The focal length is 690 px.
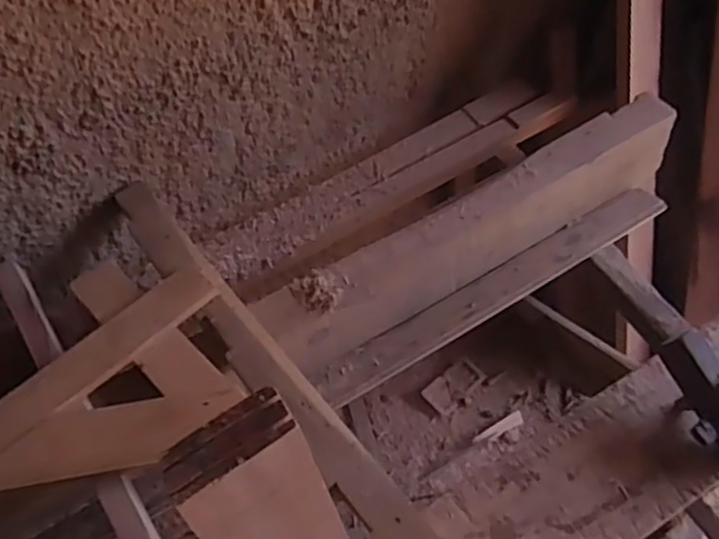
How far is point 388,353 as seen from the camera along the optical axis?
928 mm

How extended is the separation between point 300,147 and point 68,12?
41.4cm

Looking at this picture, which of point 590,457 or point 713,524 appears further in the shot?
point 713,524

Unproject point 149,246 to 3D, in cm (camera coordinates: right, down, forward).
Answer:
(-27.6, -3.0, 90.5)

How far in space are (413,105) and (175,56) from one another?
45.5 centimetres

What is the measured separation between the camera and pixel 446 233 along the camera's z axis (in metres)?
0.909

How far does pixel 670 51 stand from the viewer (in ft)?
4.096

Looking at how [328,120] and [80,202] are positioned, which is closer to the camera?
[80,202]

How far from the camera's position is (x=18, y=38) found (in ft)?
2.479

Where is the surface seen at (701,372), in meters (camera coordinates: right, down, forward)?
(0.336, 0.101, 0.678)

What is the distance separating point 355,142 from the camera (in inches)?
46.20

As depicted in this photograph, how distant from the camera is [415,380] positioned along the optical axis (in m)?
1.537

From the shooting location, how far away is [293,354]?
871 millimetres

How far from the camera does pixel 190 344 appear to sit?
802 mm

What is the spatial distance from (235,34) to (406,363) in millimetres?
489

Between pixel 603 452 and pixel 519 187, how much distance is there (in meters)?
0.370

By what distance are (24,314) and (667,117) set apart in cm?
90.3

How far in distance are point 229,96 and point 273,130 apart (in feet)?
0.340

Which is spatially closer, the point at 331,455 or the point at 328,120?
the point at 331,455

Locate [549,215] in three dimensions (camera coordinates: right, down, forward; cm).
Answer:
(27.2, -7.7, 98.6)

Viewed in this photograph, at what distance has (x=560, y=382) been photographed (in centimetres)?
151.4

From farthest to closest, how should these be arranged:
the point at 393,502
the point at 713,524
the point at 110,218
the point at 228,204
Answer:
the point at 228,204
the point at 110,218
the point at 713,524
the point at 393,502

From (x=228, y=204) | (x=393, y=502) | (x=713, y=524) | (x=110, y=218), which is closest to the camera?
(x=393, y=502)
